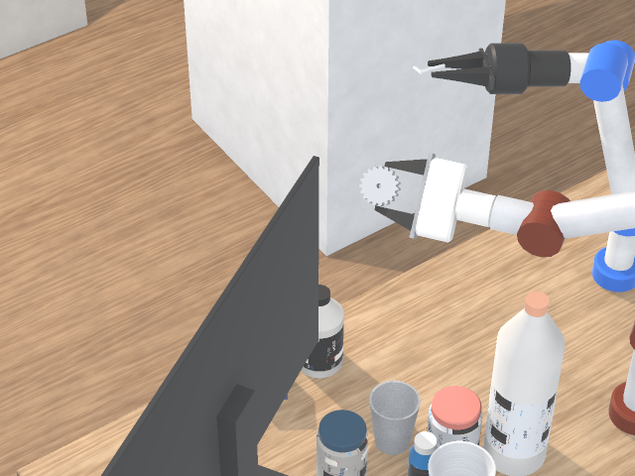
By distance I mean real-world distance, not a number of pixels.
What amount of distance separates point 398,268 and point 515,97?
26.52 inches

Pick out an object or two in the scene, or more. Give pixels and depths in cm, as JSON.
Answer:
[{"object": "gear", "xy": [386, 185], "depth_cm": 207.0}]

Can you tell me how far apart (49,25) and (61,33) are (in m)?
0.048

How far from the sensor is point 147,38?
3986mm

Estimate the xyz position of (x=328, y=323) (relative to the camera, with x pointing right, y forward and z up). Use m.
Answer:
(0.016, 2.174, -0.122)

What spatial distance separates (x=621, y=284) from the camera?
235.2 centimetres

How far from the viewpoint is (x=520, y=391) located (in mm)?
1993

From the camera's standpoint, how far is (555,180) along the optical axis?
3.598m

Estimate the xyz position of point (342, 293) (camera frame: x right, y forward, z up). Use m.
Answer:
(0.055, 3.338, -0.120)

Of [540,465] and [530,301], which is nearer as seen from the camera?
[530,301]

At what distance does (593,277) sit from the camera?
2382 mm

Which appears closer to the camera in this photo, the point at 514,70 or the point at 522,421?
the point at 522,421

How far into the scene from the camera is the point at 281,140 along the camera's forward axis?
336.4 cm

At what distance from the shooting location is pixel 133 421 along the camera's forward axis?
2.185 metres

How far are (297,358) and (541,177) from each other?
1642 millimetres

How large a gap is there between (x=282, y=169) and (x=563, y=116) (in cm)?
77.9

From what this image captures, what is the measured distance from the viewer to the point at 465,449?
2045mm

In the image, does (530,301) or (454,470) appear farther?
(454,470)
